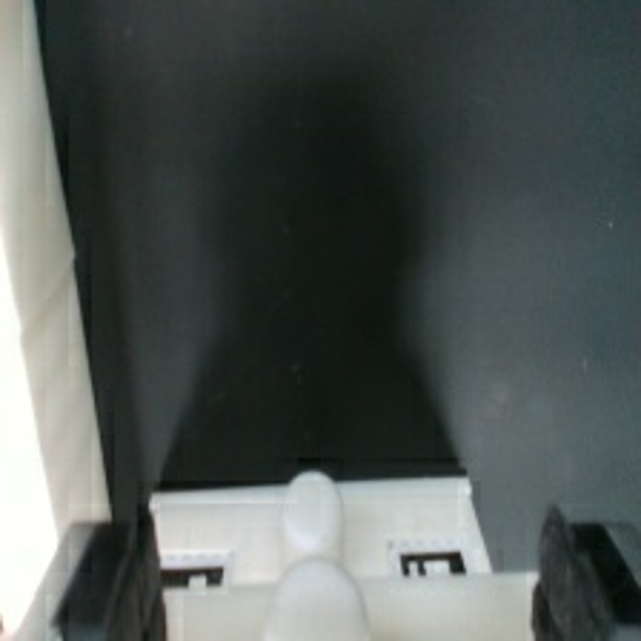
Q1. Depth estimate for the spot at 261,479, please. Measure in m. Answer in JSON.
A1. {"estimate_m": 0.16}

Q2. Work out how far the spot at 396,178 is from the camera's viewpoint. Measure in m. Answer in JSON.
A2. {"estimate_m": 0.14}

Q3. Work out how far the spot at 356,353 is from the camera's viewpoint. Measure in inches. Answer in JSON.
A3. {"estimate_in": 6}

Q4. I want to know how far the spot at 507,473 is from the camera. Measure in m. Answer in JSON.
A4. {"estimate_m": 0.17}

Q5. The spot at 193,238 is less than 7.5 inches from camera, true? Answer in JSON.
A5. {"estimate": true}

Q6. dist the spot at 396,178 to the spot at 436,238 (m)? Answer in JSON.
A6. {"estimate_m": 0.02}

